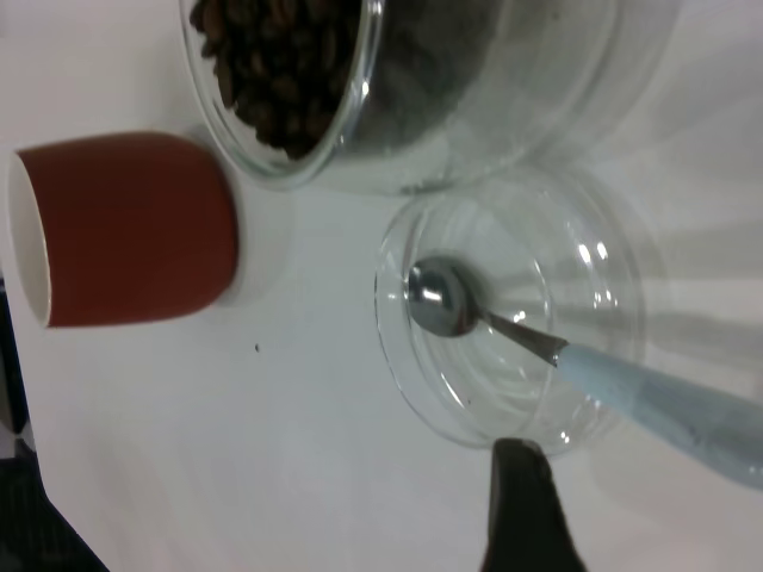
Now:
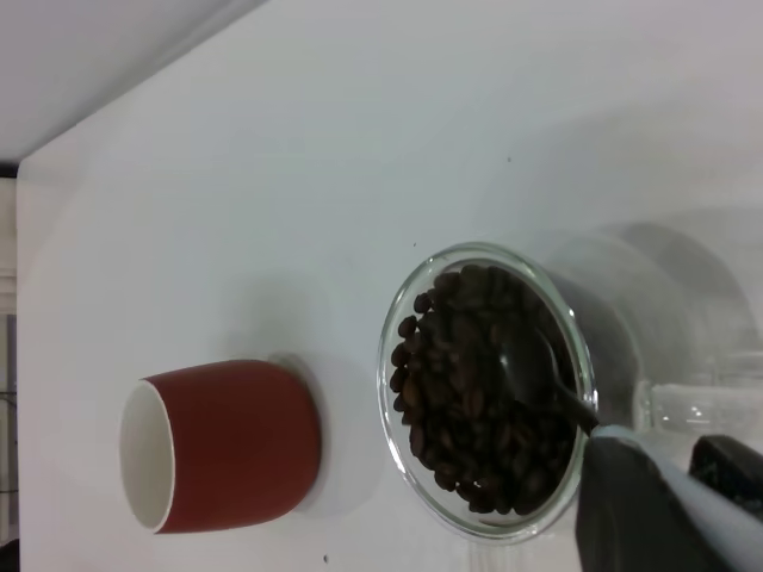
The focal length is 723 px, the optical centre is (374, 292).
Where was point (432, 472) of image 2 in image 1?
[253, 129]
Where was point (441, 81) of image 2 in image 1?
out of view
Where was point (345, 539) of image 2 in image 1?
[271, 321]
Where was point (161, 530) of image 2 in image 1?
[51, 324]
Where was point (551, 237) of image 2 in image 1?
out of view
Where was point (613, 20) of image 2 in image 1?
out of view
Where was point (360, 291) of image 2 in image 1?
hidden
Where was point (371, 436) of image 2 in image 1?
[280, 196]
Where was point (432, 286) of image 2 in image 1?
out of view
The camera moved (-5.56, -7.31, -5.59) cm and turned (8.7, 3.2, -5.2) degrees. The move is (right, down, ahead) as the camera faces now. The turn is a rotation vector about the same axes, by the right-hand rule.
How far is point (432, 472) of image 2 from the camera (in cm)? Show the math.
In image 1: (253, 129)
Lens distortion: small
Corrected for the turn = (253, 129) rotated by (-8.7, -3.2, 5.2) degrees = (225, 228)
Disparity in y = 228 - 472 = -244 px
Pixels from centre = 228 - 292 = -64 px
Depth = (focal length * move down - pixels from centre * move ahead) / disparity = (723 * (-7.31) - (-64) * (-5.59)) / (-244) = (-5285.13 - 357.76) / (-244) = -5642.89 / (-244) = 23.1 cm
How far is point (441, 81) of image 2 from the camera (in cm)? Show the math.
In image 1: out of view, so can't triangulate
Depth ~ 33.8 cm
